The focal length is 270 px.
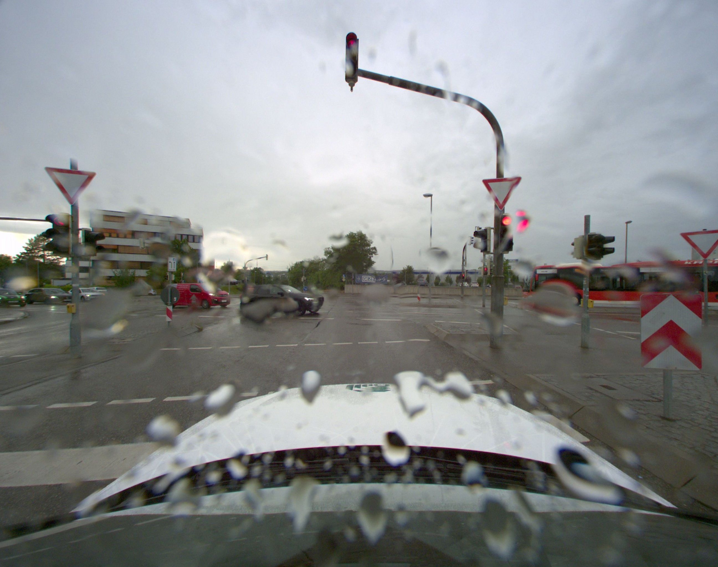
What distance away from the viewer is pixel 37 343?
7734 millimetres

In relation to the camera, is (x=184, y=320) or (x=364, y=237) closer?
(x=184, y=320)

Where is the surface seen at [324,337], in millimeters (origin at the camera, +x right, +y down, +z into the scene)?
(-1129, 1578, 7704)

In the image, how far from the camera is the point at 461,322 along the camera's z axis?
34.0ft

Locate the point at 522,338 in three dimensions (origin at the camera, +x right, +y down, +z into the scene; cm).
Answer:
(440, 156, 744)

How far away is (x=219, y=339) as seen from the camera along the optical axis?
305 inches

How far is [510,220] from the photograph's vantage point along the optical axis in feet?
19.9

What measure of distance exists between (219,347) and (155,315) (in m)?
3.68

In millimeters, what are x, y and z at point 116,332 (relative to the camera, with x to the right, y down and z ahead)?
(-8613, 1741, 9336)

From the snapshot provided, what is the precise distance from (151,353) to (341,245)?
41988mm

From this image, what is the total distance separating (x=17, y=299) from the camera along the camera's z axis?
2144 cm

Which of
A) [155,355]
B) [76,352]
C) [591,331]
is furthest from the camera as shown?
[155,355]

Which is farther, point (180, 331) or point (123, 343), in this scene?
point (180, 331)

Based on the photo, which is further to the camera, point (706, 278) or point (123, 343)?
point (706, 278)

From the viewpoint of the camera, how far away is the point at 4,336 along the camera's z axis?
9061mm

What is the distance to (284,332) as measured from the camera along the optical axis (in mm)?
8797

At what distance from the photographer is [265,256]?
1652 inches

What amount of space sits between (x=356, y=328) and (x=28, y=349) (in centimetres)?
873

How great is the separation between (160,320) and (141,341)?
208cm

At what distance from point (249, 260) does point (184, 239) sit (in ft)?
80.8

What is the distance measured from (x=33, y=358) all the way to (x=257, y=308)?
861 centimetres

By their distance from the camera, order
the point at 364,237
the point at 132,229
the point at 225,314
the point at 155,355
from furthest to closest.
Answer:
the point at 132,229, the point at 364,237, the point at 225,314, the point at 155,355

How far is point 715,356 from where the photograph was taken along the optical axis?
232 inches
